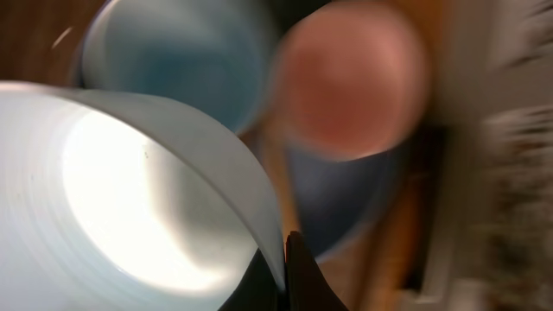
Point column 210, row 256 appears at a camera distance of 13 cm.
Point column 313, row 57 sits 14 cm from the camera.
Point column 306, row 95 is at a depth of 14 cm.
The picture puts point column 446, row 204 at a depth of 23 cm.
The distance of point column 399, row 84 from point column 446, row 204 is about 13 cm.
